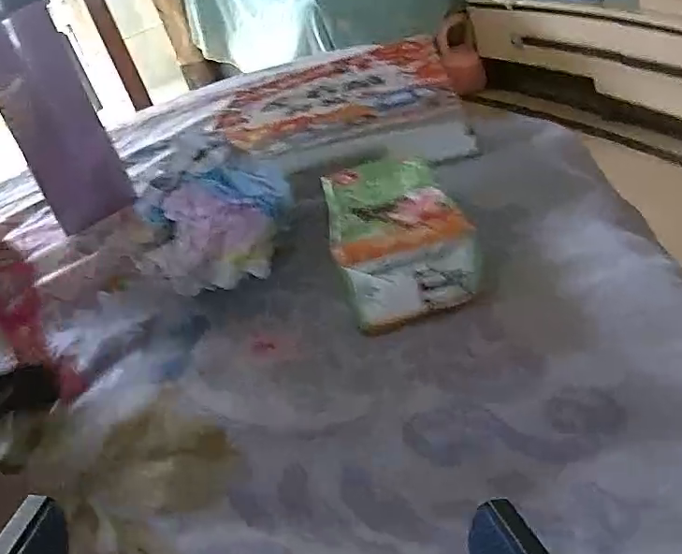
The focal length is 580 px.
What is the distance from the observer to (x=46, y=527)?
0.298 feet

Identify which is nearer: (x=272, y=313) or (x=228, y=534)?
(x=228, y=534)

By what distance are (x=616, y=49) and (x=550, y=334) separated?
125.1 cm

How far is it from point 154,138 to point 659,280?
391 mm

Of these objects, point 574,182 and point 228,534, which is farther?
point 574,182

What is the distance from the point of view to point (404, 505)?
0.133 meters

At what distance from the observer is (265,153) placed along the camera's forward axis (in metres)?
0.279

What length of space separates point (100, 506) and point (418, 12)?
5.104ft

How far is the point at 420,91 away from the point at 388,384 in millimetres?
195

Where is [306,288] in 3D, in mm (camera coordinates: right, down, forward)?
(-13, 4, 217)

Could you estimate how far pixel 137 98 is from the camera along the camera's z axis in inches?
83.80

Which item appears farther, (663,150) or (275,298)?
(663,150)

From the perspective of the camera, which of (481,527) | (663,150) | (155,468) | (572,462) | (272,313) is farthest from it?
(663,150)

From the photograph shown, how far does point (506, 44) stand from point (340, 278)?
56.81 inches

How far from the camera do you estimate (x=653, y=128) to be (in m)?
1.165

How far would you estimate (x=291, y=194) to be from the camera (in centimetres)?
23.8

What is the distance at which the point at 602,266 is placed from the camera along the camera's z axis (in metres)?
0.180

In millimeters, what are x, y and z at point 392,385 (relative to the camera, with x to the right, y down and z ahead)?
(15, 31, 165)

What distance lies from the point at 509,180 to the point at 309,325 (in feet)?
0.360

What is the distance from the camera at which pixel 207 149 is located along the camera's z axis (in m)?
0.230

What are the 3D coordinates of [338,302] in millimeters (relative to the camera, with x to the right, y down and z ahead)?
(-1, 9, 204)

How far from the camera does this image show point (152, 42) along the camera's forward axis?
2.058 metres

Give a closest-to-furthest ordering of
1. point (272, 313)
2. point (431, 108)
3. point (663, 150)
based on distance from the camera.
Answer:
point (272, 313)
point (431, 108)
point (663, 150)
